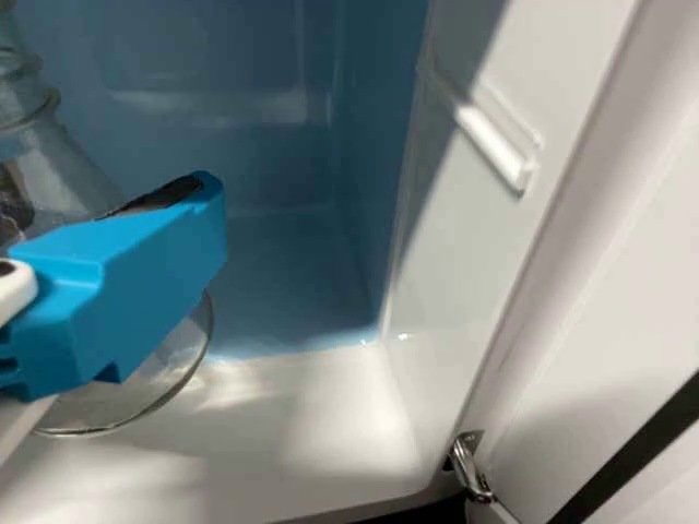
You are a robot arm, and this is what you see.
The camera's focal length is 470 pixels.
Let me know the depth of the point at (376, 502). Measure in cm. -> Approximately 19.6 cm.
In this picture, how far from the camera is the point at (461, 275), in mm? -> Approximately 170 mm.
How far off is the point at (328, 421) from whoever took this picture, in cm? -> Approximately 21.4 cm.
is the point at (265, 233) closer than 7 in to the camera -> No.
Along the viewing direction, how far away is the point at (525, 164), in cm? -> Approximately 12.7 cm.
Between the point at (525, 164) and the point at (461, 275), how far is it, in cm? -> Approximately 5.3 cm.
